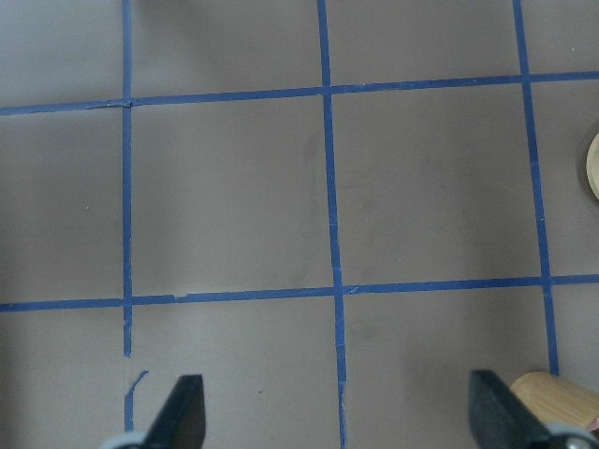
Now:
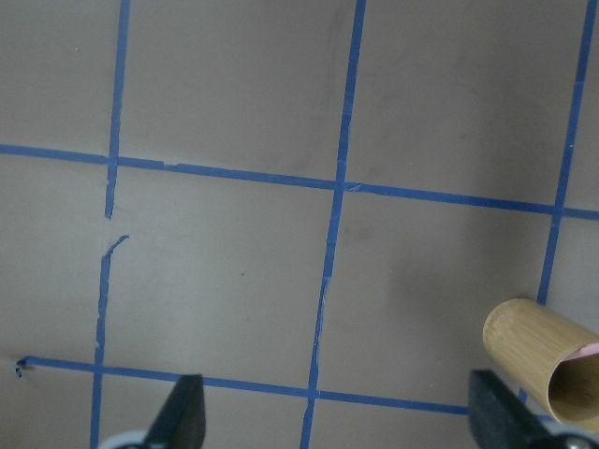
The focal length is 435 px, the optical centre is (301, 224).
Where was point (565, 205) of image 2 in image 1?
[551, 274]
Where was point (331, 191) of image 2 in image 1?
[332, 297]
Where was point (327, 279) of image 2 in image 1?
[342, 383]
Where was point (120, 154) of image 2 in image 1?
[133, 294]
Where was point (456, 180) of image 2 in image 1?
[444, 268]
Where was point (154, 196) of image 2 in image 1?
[168, 329]
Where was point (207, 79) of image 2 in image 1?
[204, 215]
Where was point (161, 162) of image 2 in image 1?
[171, 295]
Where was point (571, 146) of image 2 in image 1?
[542, 220]
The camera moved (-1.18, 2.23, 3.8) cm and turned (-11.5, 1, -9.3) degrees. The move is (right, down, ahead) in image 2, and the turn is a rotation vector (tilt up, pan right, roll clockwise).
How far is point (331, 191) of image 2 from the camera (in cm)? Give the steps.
Match in image 1: (332, 297)
Lens distortion: small
Without the rotation = (332, 297) rotated by (11.5, -1, 9.3) degrees = (319, 213)
Disparity in y = 213 - 191 = 22 px
Pixels from centre = 213 - 224 = -11 px
Depth = (focal length * move down - pixels from centre * move ahead) / disparity = (435 * 2.23 - (-11) * 3.8) / 22 = (970.05 - (-41.8)) / 22 = 1011.85 / 22 = 46.0 cm
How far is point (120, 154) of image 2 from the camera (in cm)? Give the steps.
Match in image 1: (133, 294)
Lens distortion: small
Without the rotation = (133, 294) rotated by (11.5, -1, 9.3) degrees = (123, 178)
Disparity in y = 178 - 154 = 24 px
Pixels from centre = 178 - 224 = -46 px
Depth = (focal length * move down - pixels from centre * move ahead) / disparity = (435 * 2.23 - (-46) * 3.8) / 24 = (970.05 - (-174.8)) / 24 = 1144.85 / 24 = 47.7 cm
